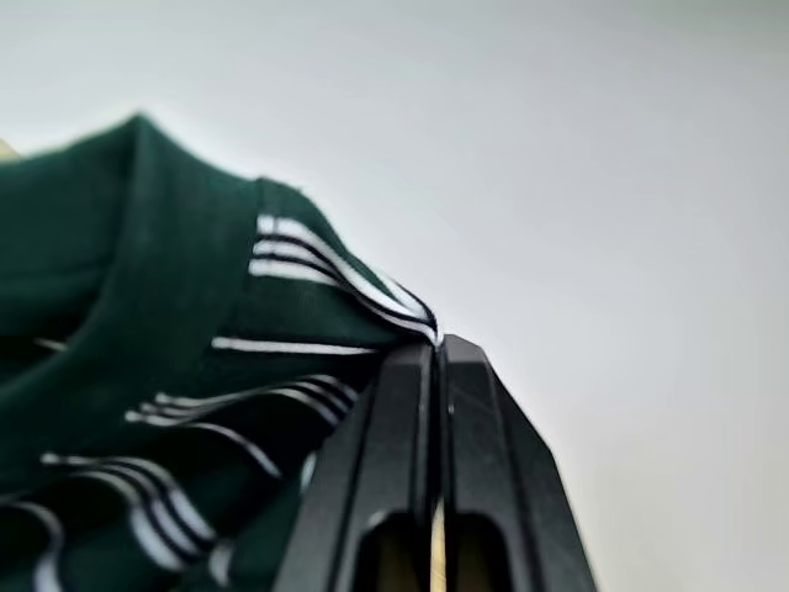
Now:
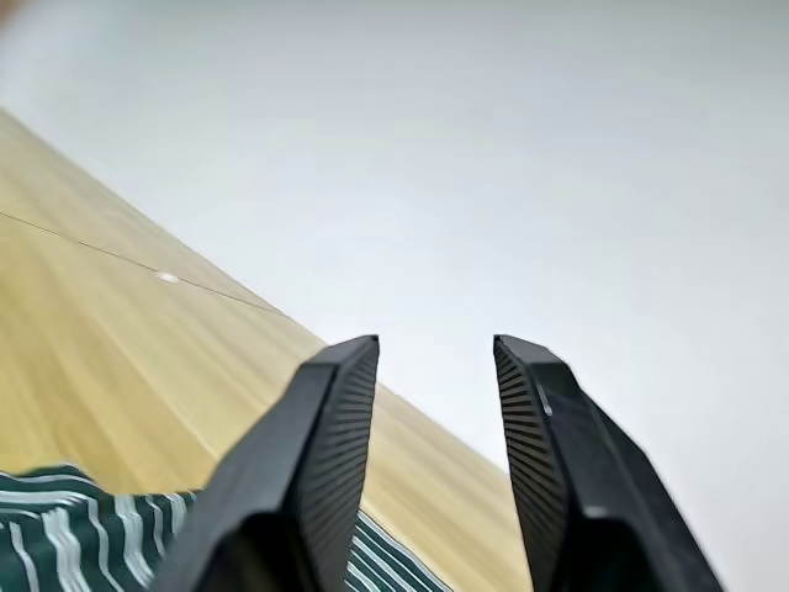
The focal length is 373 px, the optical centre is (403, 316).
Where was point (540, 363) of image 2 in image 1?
on the gripper
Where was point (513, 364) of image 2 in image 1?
on the gripper
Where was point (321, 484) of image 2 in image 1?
on the gripper
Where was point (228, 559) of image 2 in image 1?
on the gripper
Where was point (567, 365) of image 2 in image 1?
on the gripper
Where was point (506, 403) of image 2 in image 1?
on the gripper
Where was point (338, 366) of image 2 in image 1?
on the gripper
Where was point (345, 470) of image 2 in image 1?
on the gripper
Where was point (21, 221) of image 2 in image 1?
out of view
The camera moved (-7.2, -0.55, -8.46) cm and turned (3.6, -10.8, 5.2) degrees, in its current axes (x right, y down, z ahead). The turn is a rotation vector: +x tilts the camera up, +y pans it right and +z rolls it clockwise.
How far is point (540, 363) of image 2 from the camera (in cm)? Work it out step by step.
In image 1: it moves with the camera, so can't triangulate
Depth ≈ 7.2 cm
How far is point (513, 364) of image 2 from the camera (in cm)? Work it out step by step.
In image 1: it moves with the camera, so can't triangulate
Depth ≈ 7.7 cm
